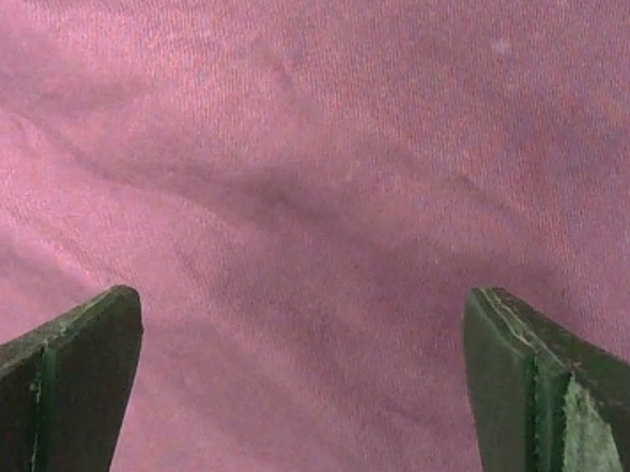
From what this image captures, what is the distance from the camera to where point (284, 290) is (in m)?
0.192

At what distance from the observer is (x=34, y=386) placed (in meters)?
0.096

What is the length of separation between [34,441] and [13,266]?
13.5cm

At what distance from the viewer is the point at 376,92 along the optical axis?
0.561 feet

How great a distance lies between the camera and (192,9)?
0.588 ft

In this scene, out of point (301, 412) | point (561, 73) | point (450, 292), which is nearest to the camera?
point (561, 73)

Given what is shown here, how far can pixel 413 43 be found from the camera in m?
0.166

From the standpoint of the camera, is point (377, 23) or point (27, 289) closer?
point (377, 23)

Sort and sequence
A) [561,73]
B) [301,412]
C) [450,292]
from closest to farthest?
[561,73] < [450,292] < [301,412]

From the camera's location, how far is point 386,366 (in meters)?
0.189

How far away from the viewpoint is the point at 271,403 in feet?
0.665

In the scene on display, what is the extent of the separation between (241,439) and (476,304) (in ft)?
0.334

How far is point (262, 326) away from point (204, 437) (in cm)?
4.4

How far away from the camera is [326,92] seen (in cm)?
17.5

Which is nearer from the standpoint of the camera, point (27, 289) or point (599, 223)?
point (599, 223)

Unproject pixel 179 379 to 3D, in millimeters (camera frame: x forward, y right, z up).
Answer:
(210, -40, -43)

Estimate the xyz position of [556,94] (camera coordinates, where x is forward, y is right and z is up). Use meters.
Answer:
(0.159, 0.056, 0.033)

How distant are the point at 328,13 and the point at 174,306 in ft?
0.307

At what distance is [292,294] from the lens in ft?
0.628

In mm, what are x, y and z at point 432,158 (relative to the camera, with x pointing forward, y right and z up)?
(171, 29, 19)

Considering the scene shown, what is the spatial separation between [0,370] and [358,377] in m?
0.113
